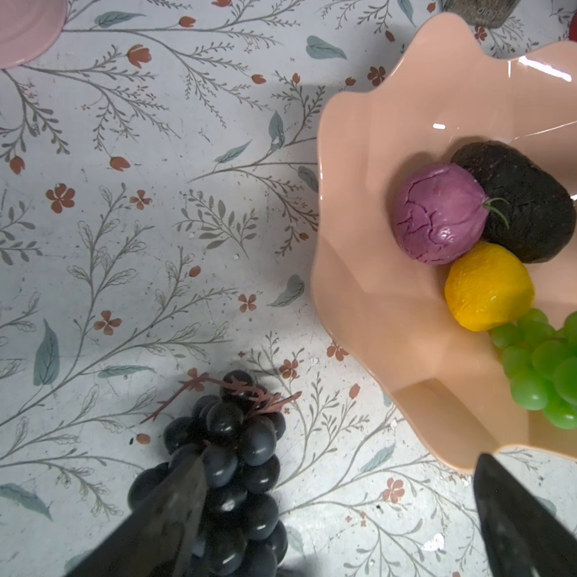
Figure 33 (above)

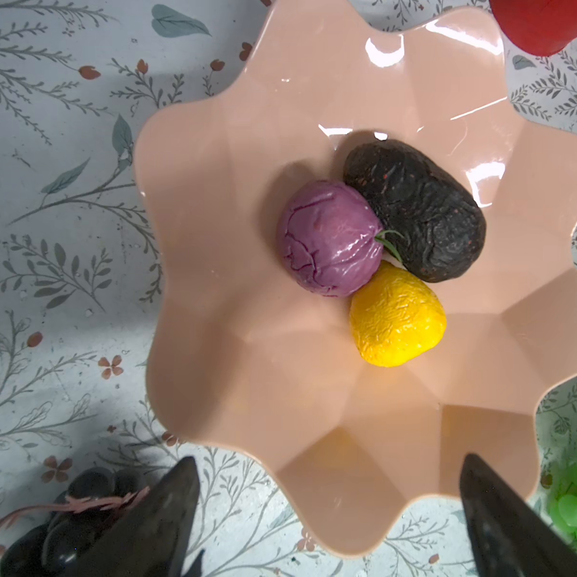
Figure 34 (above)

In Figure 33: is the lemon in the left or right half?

Right

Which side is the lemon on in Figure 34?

Right

